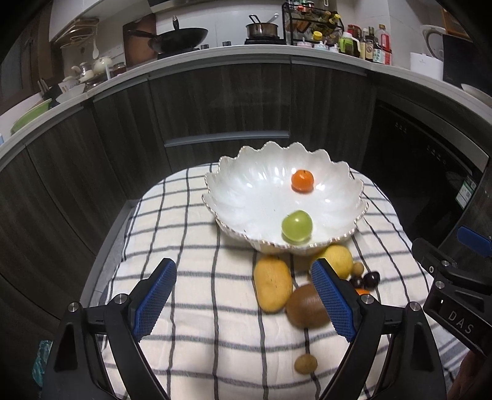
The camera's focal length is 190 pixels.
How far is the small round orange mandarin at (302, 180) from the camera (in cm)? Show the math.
Real size ≈ 4.6 cm
Opposite edges: (302, 169), (302, 192)
Size in pixels = 192 - 169 = 23 px
Depth = focal length × real size / size in pixels = 190 × 4.6 / 23 = 38.0 cm
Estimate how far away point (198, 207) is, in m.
0.38
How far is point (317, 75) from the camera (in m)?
0.59
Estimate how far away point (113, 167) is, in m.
0.89
